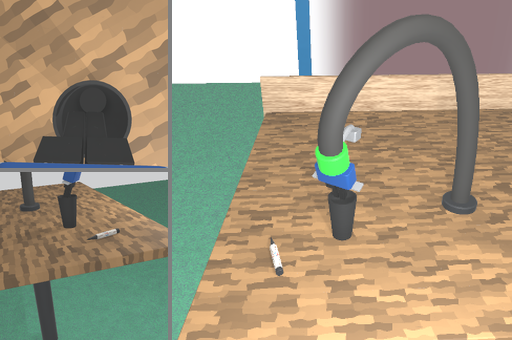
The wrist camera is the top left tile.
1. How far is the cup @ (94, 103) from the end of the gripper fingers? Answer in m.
0.104 m in a straight line.
